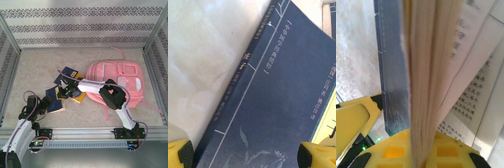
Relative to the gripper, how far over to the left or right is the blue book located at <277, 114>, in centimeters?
Right by 2.5 centimetres
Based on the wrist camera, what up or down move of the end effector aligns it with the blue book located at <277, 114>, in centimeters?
Up by 0.4 centimetres
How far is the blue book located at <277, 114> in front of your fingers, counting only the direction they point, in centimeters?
3.1 centimetres
